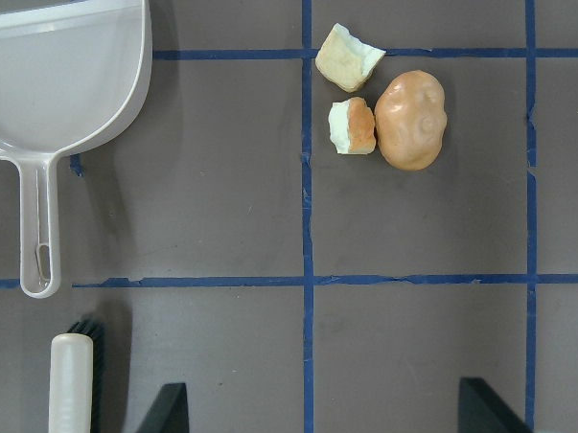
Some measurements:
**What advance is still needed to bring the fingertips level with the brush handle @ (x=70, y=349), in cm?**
25.0 centimeters

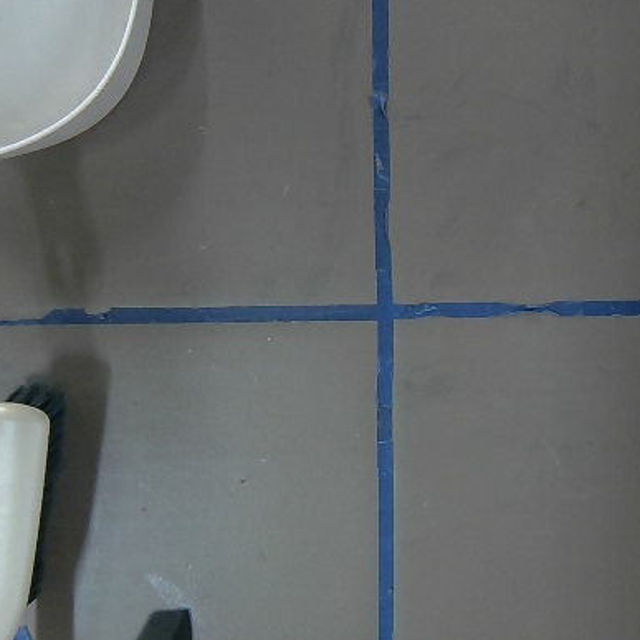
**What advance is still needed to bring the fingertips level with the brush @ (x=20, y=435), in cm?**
28.1 centimeters

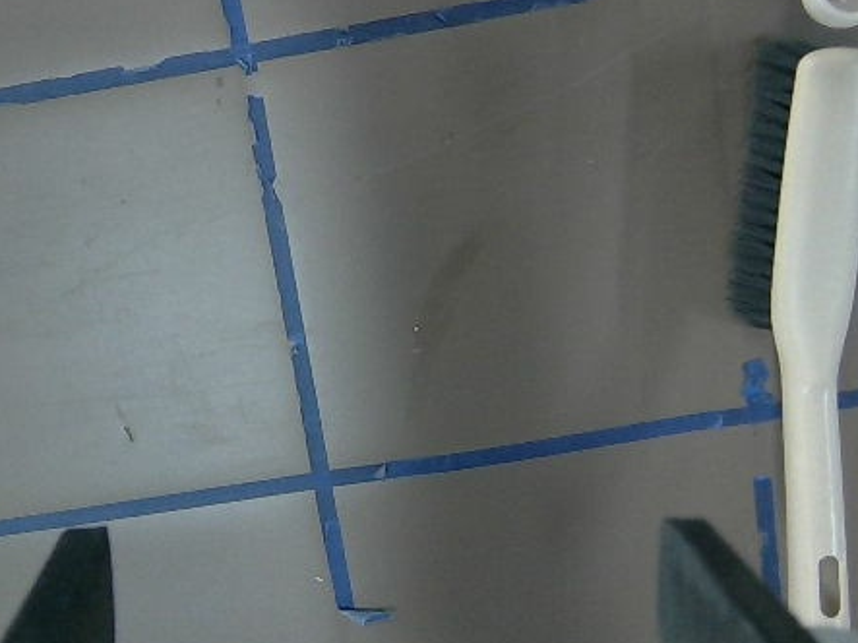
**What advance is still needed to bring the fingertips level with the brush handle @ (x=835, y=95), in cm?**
25.6 centimeters

